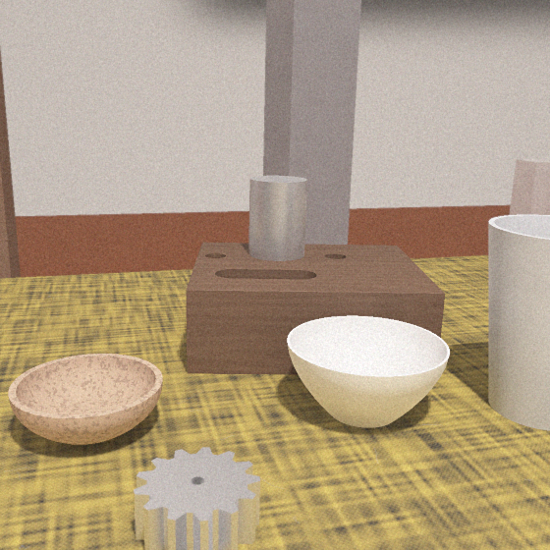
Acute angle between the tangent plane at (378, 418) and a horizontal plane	50 degrees
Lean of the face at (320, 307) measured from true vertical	0 degrees
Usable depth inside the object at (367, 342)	1.5 inches
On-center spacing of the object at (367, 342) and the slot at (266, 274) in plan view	4.2 inches
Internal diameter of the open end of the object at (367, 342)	3.6 inches
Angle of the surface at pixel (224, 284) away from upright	90 degrees
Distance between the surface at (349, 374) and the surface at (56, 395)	6.7 inches
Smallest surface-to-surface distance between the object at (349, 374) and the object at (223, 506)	2.7 inches
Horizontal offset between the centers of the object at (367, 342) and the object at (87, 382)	6.2 inches
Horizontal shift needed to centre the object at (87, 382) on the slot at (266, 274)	5.9 inches
